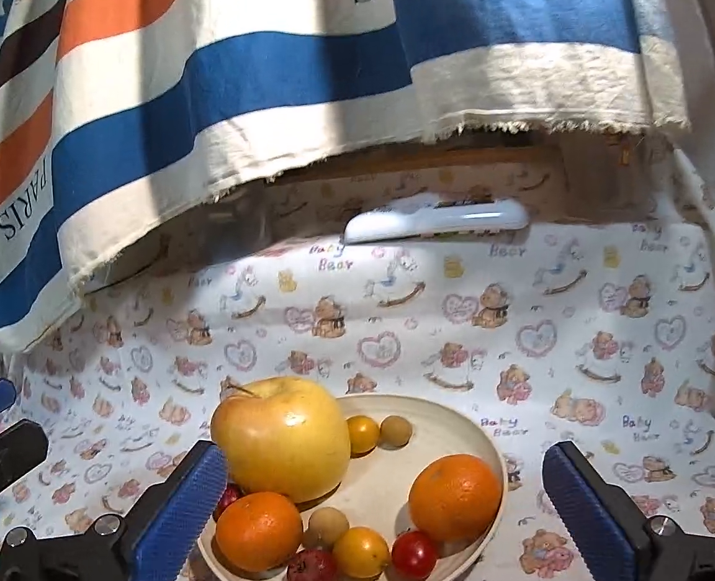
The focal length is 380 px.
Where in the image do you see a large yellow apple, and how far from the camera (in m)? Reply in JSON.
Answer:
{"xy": [282, 436], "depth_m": 0.201}

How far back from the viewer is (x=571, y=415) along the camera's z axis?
0.270 meters

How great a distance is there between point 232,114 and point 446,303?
0.690ft

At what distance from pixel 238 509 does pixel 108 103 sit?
1.021 ft

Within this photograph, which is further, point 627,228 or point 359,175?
point 359,175

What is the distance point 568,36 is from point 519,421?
281 millimetres

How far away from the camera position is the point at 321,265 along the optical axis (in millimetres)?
303

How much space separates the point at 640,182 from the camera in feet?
0.794

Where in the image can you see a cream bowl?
[486,455]

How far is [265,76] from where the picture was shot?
23.2 cm

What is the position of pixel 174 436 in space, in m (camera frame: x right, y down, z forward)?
(-0.185, 0.138, 0.327)

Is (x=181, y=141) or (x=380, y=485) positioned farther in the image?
(x=181, y=141)

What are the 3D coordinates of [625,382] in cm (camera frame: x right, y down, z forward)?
(22.6, 7.3, 25.8)

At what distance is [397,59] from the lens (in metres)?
0.286

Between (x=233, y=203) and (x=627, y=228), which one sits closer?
(x=627, y=228)

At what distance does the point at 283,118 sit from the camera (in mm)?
250

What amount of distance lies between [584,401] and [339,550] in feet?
0.768

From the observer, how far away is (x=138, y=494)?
0.245 m

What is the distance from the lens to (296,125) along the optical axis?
0.261m
